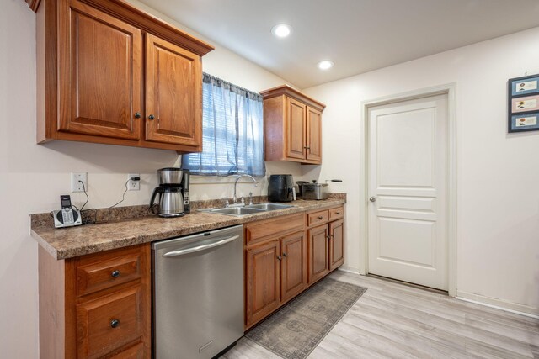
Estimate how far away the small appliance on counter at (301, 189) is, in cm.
349.4
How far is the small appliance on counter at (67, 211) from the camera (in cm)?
143.6
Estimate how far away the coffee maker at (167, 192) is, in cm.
178.2
